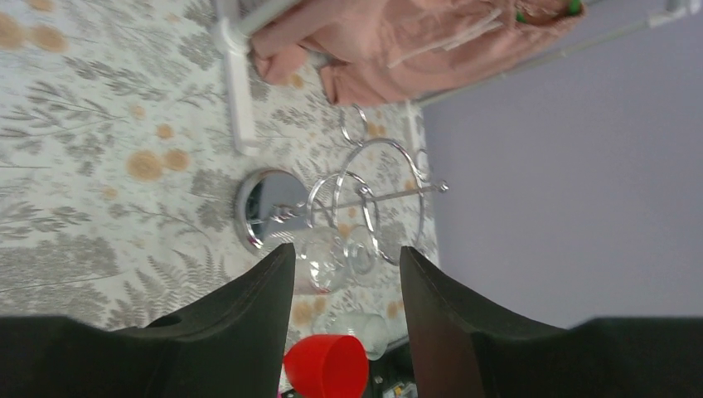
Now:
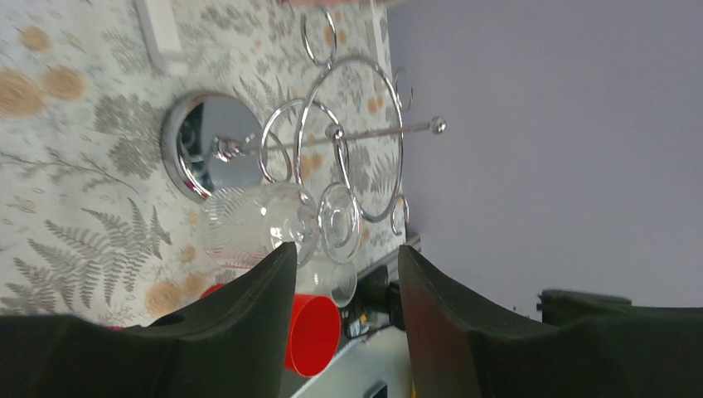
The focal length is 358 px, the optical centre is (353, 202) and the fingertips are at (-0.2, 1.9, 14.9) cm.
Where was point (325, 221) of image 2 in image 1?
[350, 254]
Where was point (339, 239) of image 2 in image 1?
[362, 267]
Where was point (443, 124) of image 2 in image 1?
[444, 184]
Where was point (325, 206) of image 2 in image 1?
[350, 242]
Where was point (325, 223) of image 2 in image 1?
[350, 255]
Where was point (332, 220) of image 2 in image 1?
[356, 253]
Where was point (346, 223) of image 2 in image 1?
[368, 255]
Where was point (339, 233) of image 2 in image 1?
[362, 262]
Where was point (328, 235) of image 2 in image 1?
[353, 265]
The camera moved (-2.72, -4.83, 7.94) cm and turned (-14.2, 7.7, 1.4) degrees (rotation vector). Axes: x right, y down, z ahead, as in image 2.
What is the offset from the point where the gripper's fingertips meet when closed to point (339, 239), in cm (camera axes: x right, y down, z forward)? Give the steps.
Same point in image 1: (362, 267)
Lens distortion: small
With the camera's turn undone = (362, 267) rotated by (14.2, -7.7, -1.4) degrees = (314, 178)
Parallax in y = 178 - 239 = -61 px
Pixels from centre = 178 - 202 = -24 px
Depth = (focal length * move down - pixels from centre * move ahead) / parallax = (358 * (-4.83) - (-24) * 7.94) / (-61) = (-1729.14 - (-190.56)) / (-61) = -1538.58 / (-61) = 25.2 cm
Right of the camera = (x - centre x) * depth / focal length = (339 - 353) * 25.2 / 358 = -1.0 cm
Down from the camera = (y - centre y) * depth / focal length = (239 - 202) * 25.2 / 358 = 2.6 cm
Offset = (right, down, depth) - fingertips = (-1.0, 2.6, 25.2) - (-0.2, 1.9, 14.9) = (-0.8, 0.7, 10.3) cm
Would the fingertips close on that exact spot? no
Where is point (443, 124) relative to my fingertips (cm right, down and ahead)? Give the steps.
Same point in image 1: (444, 184)
Lens distortion: small
With the camera's turn undone = (444, 184) rotated by (14.2, -7.7, -1.4) degrees = (395, 92)
Parallax in x = 395 - 443 = -48 px
Pixels from centre = 395 - 353 = 42 px
Depth = (focal length * move right - pixels from centre * move ahead) / parallax = (358 * (-2.72) - 42 * 7.94) / (-48) = (-973.76 - 333.48) / (-48) = -1307.24 / (-48) = 27.2 cm
Right of the camera = (x - centre x) * depth / focal length = (443 - 353) * 27.2 / 358 = 6.8 cm
Down from the camera = (y - centre y) * depth / focal length = (124 - 202) * 27.2 / 358 = -5.9 cm
Offset = (right, down, depth) - fingertips = (6.8, -5.9, 27.2) - (-0.2, 1.9, 14.9) = (7.0, -7.8, 12.3) cm
Would the fingertips close on that exact spot? no
